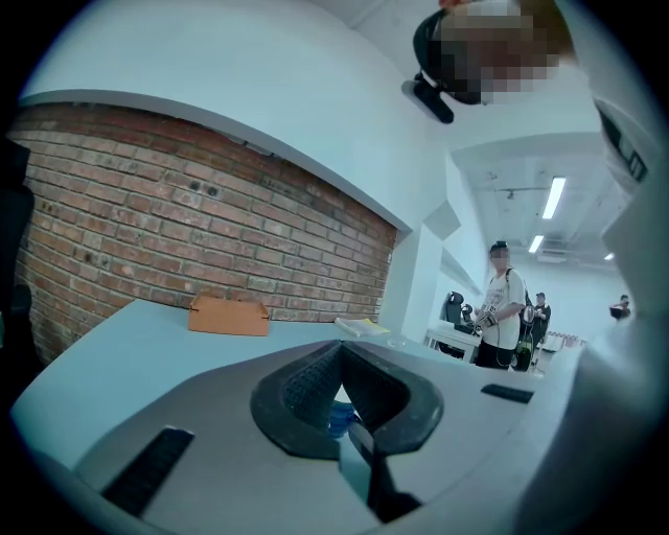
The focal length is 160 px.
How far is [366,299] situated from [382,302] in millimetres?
163

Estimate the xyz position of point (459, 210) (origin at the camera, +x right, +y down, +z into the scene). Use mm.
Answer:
(899, -409, 954)

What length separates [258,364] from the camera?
0.072 meters

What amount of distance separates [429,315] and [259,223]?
1.251 m

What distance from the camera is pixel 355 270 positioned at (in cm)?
87.5

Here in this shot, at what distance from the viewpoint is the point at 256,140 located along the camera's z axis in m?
0.450

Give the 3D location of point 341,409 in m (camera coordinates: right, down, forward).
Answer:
(0.006, 0.191, 0.168)

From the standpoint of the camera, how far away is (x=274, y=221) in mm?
602

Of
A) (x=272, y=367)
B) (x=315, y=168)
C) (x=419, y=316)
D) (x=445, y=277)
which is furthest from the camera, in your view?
(x=445, y=277)

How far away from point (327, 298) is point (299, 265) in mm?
225

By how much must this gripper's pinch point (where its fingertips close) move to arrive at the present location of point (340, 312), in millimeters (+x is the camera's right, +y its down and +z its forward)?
(11, 201, 727)

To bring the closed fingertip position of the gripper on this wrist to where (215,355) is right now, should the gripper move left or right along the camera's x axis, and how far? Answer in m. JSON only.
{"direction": "left", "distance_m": 0.292}

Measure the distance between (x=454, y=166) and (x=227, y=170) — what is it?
1449mm

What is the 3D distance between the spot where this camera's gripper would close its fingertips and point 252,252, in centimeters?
57.3

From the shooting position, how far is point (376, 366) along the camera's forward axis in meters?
0.074

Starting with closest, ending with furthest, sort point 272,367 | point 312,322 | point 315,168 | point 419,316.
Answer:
point 272,367 < point 315,168 < point 312,322 < point 419,316

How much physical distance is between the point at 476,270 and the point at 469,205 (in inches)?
48.20

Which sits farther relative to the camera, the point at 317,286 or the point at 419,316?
the point at 419,316

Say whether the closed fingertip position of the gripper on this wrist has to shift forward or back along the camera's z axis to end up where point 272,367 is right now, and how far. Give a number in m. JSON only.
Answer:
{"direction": "back", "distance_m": 0.040}

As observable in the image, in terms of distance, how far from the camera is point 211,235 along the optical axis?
47.3cm

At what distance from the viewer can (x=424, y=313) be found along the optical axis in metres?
1.031

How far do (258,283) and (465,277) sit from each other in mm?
2829

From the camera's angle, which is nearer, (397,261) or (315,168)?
(315,168)

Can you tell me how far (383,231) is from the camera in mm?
982

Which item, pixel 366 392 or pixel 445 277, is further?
pixel 445 277

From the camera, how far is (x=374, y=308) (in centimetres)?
100.0

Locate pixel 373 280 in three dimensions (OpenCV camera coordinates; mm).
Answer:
(230, 90, 967)
